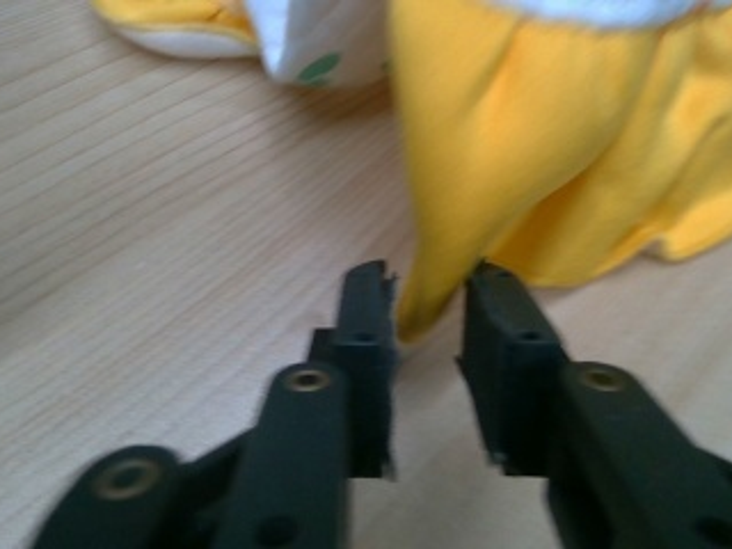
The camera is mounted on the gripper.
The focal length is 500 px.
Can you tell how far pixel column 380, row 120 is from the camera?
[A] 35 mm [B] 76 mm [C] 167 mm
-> C
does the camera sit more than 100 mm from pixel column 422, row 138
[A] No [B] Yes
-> A
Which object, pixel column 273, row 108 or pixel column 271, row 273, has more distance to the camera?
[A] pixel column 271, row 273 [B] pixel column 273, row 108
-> B
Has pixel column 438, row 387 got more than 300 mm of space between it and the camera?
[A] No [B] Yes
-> A
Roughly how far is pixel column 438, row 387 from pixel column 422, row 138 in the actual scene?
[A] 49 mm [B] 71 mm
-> B
